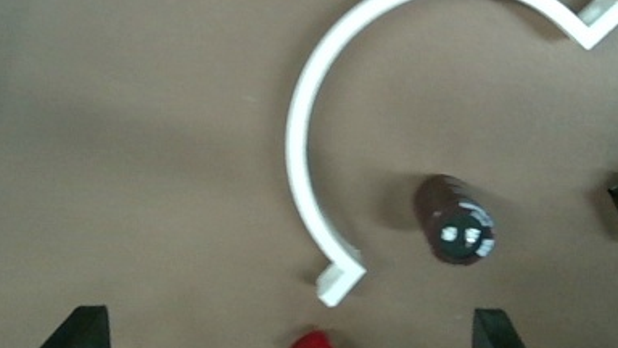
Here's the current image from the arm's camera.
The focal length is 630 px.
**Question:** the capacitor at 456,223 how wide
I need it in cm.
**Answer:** 2.7 cm

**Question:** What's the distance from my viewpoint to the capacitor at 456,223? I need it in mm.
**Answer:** 272 mm

